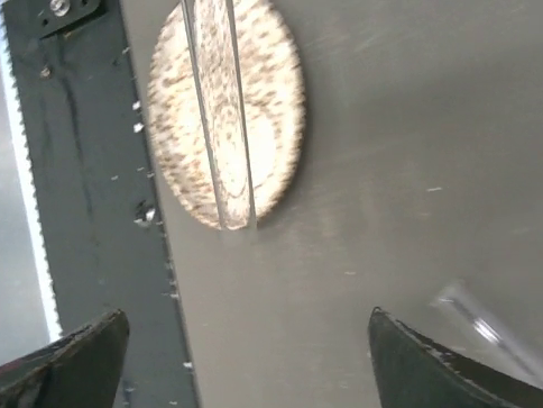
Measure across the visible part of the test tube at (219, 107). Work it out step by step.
True span ≈ 3.3 cm
Endpoints: (200, 110), (244, 105)
Span in the image = √((244 − 200)² + (110 − 105)²) = 44 px
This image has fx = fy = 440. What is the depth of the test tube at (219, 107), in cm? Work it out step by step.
Distance from the camera = focal length × true span ÷ span in the image = 440 × 3.3 ÷ 44 = 33.0 cm
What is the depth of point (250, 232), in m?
0.31
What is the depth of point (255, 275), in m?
0.31
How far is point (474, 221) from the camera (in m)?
0.26
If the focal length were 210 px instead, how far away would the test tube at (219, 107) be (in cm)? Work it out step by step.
Distance from the camera = focal length × true span ÷ span in the image = 210 × 3.3 ÷ 44 = 15.8 cm
